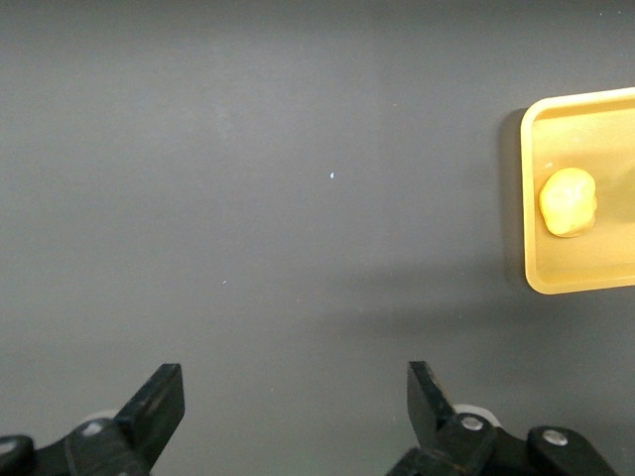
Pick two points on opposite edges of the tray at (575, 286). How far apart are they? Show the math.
True size ~ 25.8 cm
Edge pixels: (577, 95), (577, 291)
Size in the image = 291 - 95 = 196 px
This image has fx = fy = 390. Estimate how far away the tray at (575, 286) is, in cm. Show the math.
Depth = focal length * true size / size in the image = 390 * 25.8 / 196 = 51.3 cm
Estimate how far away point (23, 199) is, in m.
0.527
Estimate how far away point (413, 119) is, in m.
0.514
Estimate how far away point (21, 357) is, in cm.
55.7
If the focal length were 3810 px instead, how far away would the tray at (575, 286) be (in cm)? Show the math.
Depth = focal length * true size / size in the image = 3810 * 25.8 / 196 = 501.5 cm
